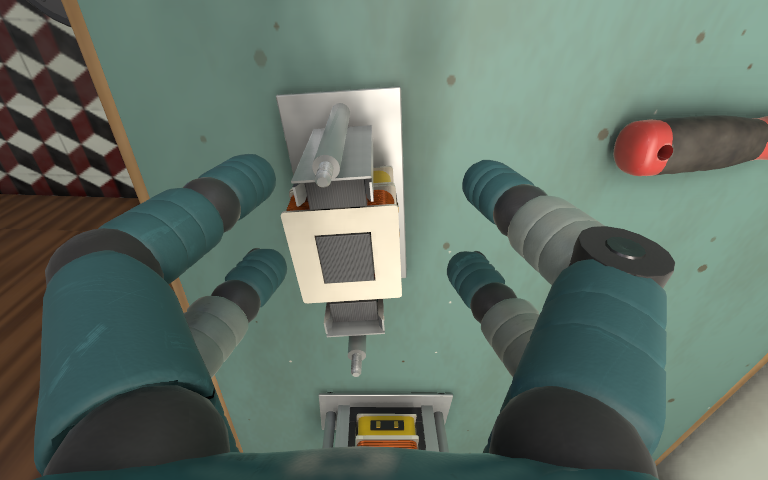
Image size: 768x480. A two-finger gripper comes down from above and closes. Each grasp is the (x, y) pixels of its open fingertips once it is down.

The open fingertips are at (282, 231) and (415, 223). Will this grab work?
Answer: Yes

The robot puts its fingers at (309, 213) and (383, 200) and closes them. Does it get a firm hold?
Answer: No

